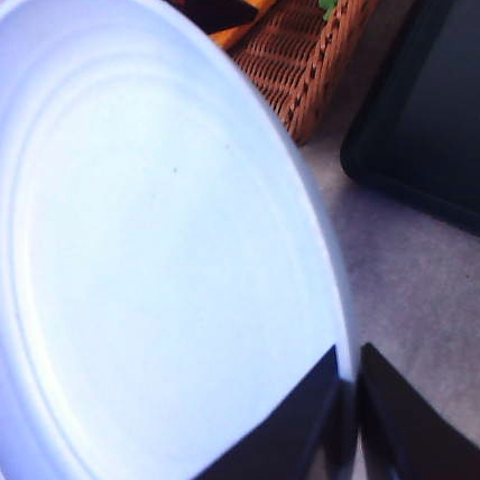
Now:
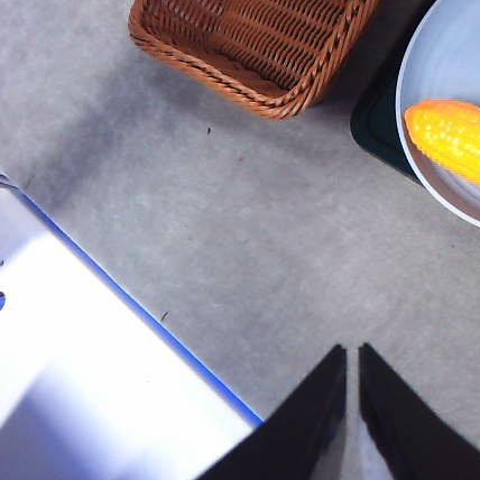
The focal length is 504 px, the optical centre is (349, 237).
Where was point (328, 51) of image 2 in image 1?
[304, 82]
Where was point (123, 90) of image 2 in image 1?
hidden
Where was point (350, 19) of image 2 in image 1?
[324, 47]
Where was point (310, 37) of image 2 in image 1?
[289, 77]
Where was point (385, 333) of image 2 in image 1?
hidden
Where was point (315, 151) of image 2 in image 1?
hidden
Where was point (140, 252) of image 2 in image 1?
hidden
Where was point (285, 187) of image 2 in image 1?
hidden
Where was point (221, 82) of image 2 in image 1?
hidden
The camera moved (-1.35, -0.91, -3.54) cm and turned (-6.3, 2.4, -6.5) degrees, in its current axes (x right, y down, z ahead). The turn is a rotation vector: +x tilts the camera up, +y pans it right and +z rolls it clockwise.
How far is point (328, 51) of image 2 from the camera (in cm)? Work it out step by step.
Match in image 1: (304, 82)
Lens distortion: small
Corrected for the turn = (304, 82) rotated by (6.3, -2.4, 6.5) degrees = (302, 13)
Shift in y = 13 - 51 = -38 px
Pixels from centre = 13 - 237 = -224 px
Depth = (focal length × move down - pixels from centre × move ahead) / shift = (504 × (-0.91) - (-224) × (-3.54)) / (-38) = (-458.64 - 792.96) / (-38) = -1251.6 / (-38) = 32.9 cm
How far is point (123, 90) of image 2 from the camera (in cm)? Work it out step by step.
Match in image 1: hidden, so can't triangulate
Estimated depth ≈ 48.4 cm
